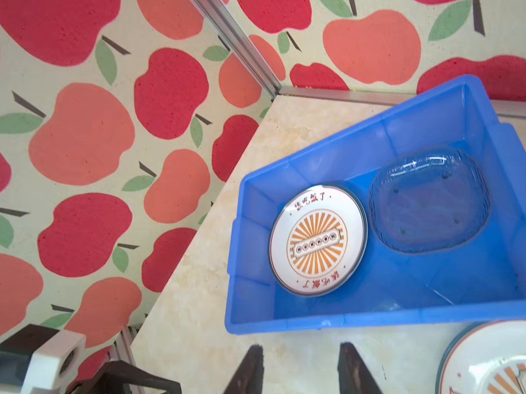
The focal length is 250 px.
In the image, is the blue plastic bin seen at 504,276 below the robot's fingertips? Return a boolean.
false
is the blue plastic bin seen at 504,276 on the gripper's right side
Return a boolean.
true
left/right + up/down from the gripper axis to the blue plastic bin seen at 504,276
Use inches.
9.0 in to the right / 3.7 in down
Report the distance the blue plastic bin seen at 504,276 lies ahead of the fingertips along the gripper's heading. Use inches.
around 6.0 in
